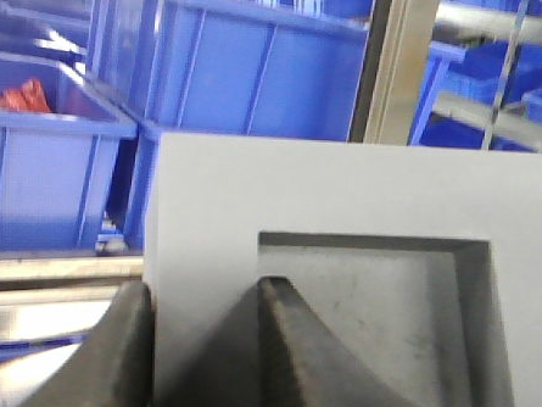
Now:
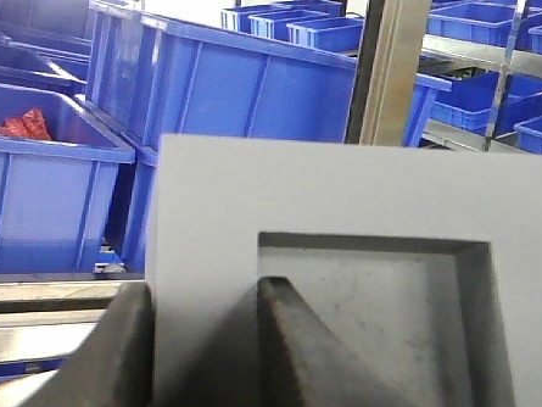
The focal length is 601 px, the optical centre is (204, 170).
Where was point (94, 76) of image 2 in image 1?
[94, 45]
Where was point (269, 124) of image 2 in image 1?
[276, 98]
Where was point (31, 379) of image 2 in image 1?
[32, 359]
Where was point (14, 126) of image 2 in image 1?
[12, 97]
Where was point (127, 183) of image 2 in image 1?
[128, 158]
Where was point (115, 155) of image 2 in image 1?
[115, 129]
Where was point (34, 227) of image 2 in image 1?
[34, 203]
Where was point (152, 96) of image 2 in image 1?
[154, 68]
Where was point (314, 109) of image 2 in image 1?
[322, 80]
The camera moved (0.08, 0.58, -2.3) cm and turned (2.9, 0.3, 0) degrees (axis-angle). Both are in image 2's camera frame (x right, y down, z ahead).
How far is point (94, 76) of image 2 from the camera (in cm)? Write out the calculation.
Same point in image 1: (94, 45)
Lens distortion: small
With the camera's turn undone = (94, 45) rotated by (-2.9, -0.3, 0) degrees = (92, 76)
Disparity in x = 92 - 94 = -2 px, too small to triangulate
Estimated depth ≈ 98.9 cm
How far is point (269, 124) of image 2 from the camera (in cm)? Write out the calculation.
Same point in image 1: (276, 98)
Lens distortion: small
With the camera's turn undone = (276, 98) rotated by (-2.9, -0.3, 0) degrees = (272, 129)
Disparity in y = 129 - 124 = 5 px, too small to triangulate
Estimated depth ≈ 82.1 cm
